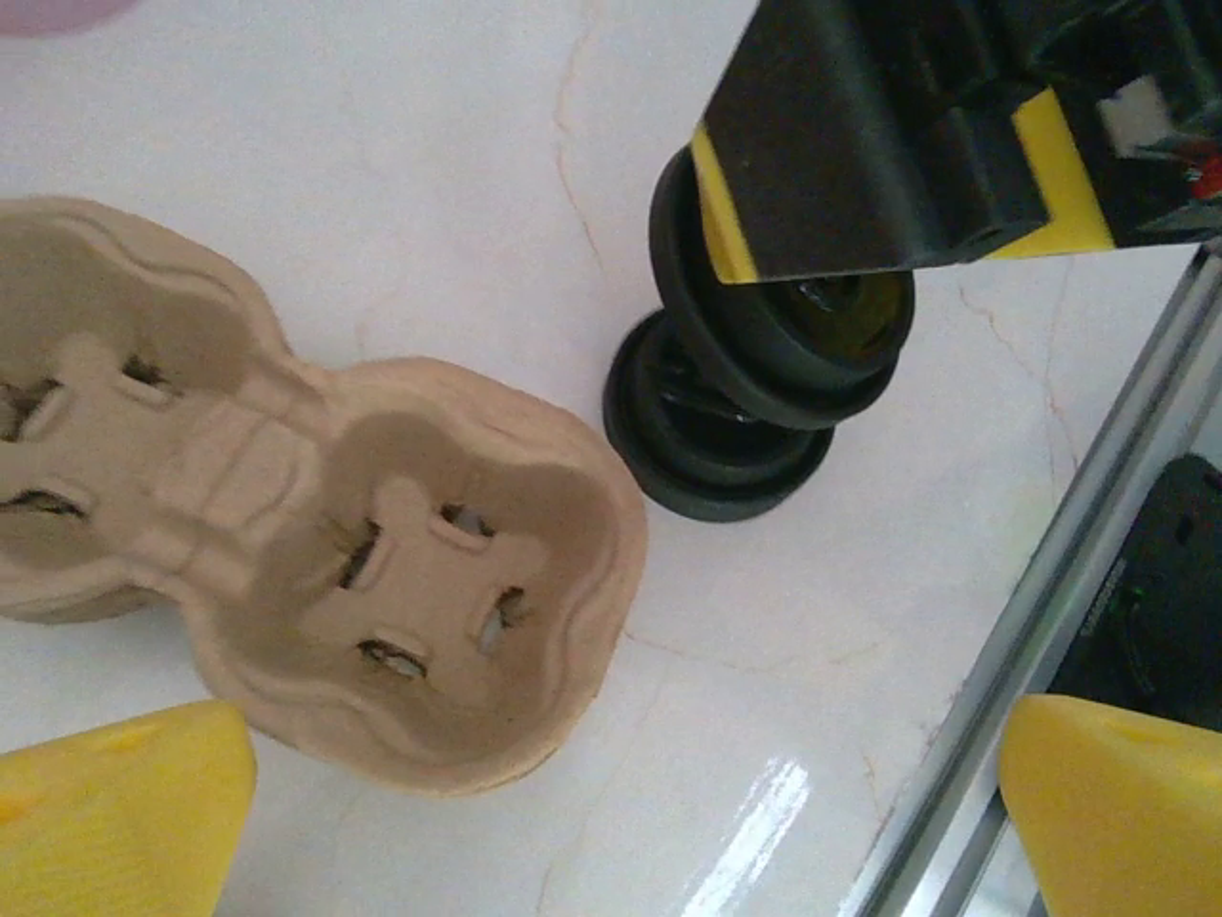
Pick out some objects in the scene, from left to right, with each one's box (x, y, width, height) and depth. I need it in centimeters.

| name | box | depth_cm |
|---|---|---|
| brown cardboard cup carrier | [0, 199, 645, 596] | 23.1 |
| black dumbbell | [603, 149, 312, 373] | 26.4 |
| black plastic part | [603, 313, 229, 209] | 26.7 |
| black plastic part | [649, 149, 266, 281] | 18.7 |

